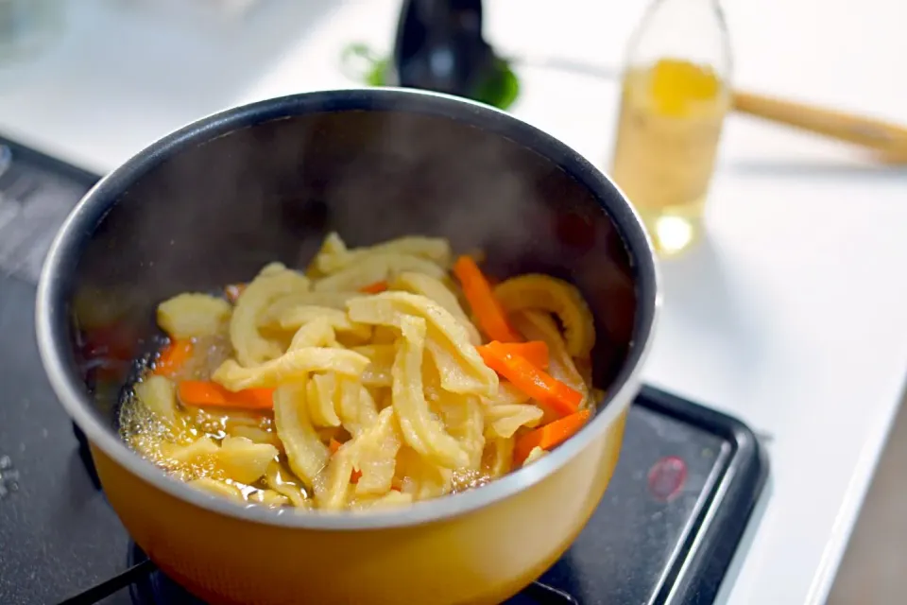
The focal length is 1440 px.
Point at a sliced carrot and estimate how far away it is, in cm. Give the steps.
Location: (531, 379)
Endpoints: (478, 347), (578, 408)
Apparent size = √((578 − 478)² + (408 − 347)²) = 117 px
Physical size ≈ 4.2 cm
Distance = focal length × physical size ÷ apparent size = 1440 × 4.2 ÷ 117 = 51.7 cm
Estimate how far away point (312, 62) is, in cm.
75.3
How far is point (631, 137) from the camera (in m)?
0.639
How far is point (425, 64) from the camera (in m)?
0.681
